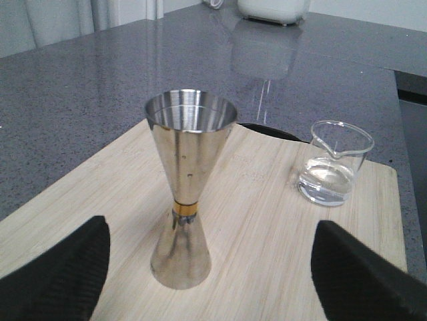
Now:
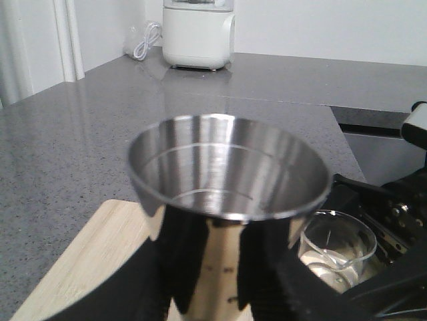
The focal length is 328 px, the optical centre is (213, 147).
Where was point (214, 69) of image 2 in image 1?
[285, 24]
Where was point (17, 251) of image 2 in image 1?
[97, 126]
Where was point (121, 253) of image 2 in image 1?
hidden
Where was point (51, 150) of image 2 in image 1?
[128, 67]
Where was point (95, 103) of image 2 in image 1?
[168, 39]
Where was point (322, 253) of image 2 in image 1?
[325, 151]
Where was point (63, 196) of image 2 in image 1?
[133, 100]
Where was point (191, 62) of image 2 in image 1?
[263, 14]
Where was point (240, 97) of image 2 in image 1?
[303, 51]
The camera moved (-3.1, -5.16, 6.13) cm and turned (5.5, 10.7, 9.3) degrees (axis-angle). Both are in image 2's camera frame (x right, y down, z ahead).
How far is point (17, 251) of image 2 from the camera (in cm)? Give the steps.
In image 1: (97, 126)
Lens distortion: small
Without the rotation = (97, 126) rotated by (-5.5, -10.7, -9.3) degrees = (23, 183)
Parallax in y = 183 - 251 = -68 px
Pixels from centre = 183 - 147 = 36 px
Depth = (focal length * move down - pixels from centre * move ahead) / parallax = (328 * (-5.16) - 36 * 6.13) / (-68) = (-1692.48 - 220.68) / (-68) = -1913.16 / (-68) = 28.1 cm
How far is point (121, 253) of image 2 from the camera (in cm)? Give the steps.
In image 1: hidden, so can't triangulate
Depth: about 27.5 cm
